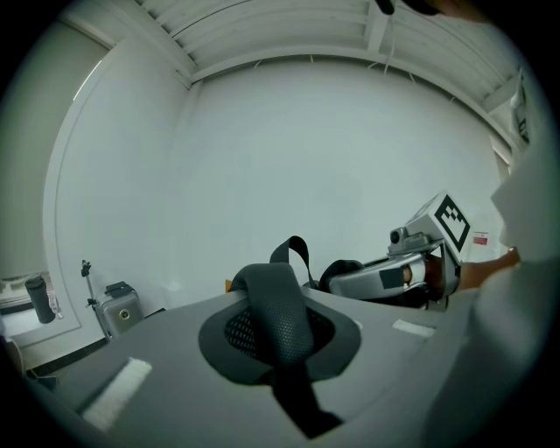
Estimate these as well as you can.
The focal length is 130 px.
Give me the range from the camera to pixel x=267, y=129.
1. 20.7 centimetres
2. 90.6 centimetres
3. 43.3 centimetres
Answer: 2. 90.6 centimetres
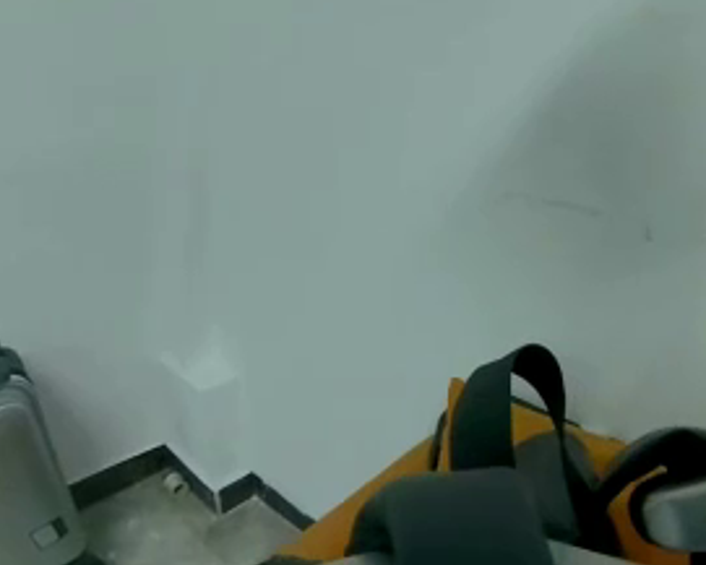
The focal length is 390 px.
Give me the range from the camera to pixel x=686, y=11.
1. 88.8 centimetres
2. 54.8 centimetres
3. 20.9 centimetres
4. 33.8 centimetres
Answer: 4. 33.8 centimetres
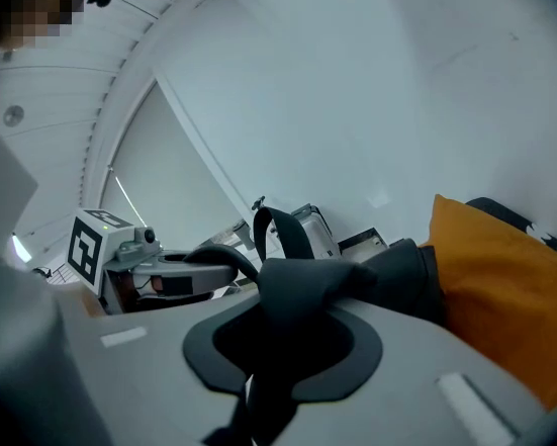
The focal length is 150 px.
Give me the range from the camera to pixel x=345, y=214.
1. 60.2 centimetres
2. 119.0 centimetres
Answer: 2. 119.0 centimetres
